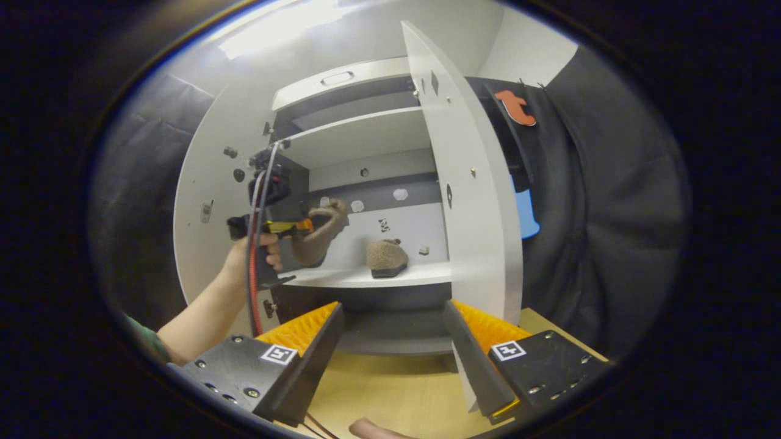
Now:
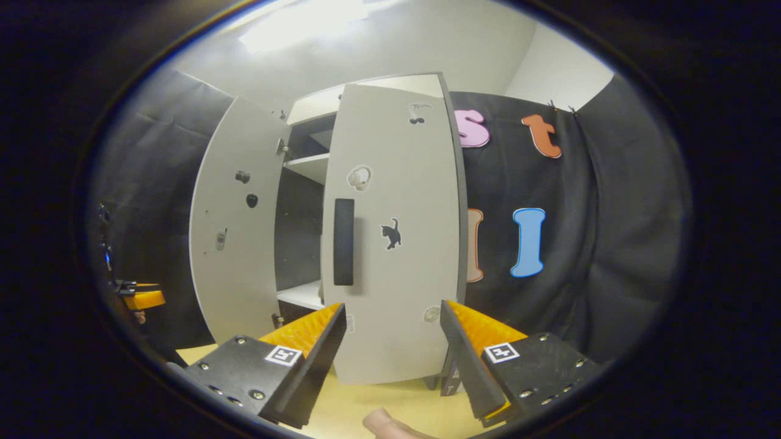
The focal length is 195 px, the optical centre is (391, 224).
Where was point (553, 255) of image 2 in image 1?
[547, 214]
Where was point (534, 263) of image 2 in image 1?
[531, 224]
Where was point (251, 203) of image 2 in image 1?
[238, 178]
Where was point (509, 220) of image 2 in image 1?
hidden
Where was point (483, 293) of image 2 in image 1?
hidden
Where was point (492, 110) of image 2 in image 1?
hidden
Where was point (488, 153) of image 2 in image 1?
hidden
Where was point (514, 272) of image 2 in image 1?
hidden
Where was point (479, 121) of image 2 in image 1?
hidden
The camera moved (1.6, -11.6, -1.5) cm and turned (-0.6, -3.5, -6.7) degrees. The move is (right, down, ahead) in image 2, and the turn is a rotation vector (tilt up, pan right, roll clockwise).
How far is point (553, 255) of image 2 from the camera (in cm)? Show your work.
In image 1: (547, 214)
Lens distortion: too large to triangulate
Depth by eye ≈ 61.4 cm
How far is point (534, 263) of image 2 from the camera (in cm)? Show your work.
In image 1: (531, 224)
Lens distortion: too large to triangulate
Depth by eye ≈ 63.8 cm
